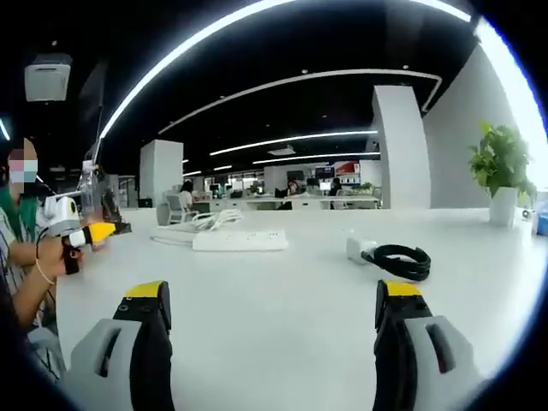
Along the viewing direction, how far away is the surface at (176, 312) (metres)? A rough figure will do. ~0.15 metres.
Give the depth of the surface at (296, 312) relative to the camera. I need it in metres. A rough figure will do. ~0.16 metres.
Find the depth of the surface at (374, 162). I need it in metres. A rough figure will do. ~4.68 metres.
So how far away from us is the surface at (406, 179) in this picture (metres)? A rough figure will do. ~2.09 metres.
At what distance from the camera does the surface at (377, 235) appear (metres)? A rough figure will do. ~0.42 metres.
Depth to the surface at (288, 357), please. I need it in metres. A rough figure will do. ~0.10 metres.
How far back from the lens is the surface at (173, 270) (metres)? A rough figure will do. ~0.27 metres.
